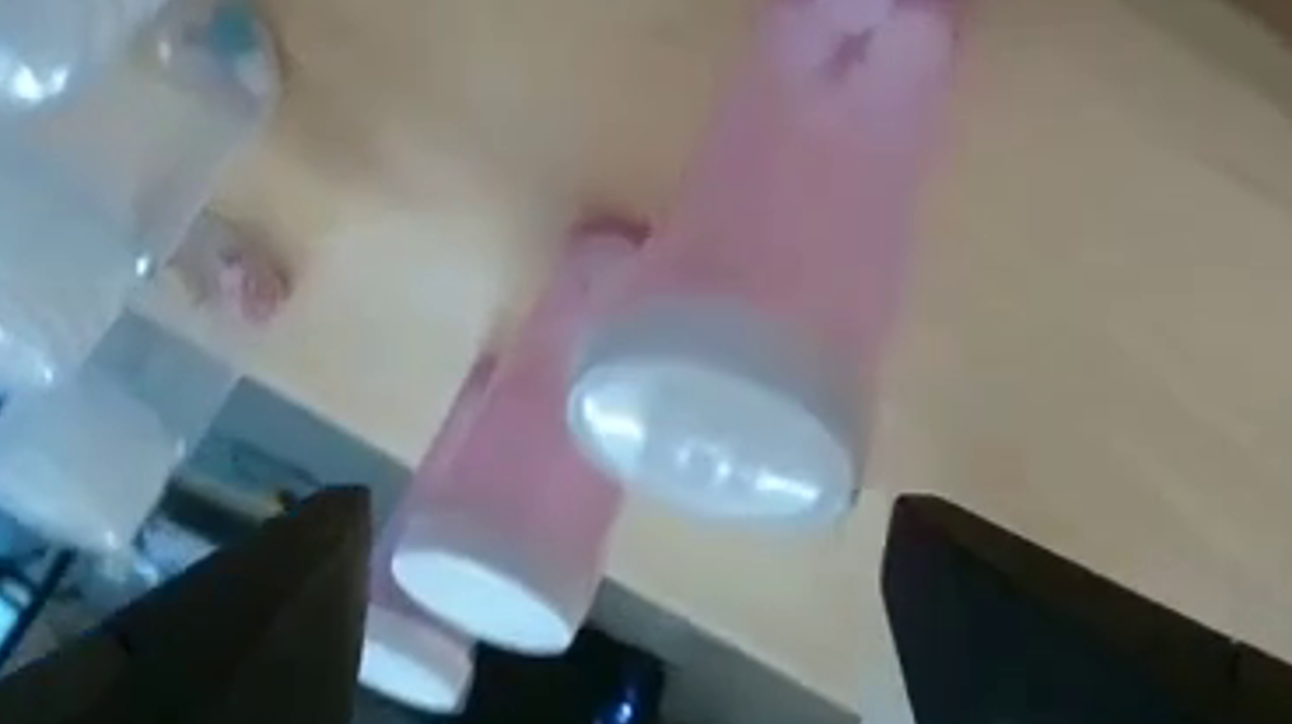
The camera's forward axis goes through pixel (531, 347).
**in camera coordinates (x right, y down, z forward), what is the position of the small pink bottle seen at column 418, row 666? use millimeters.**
[-19, 54, 192]

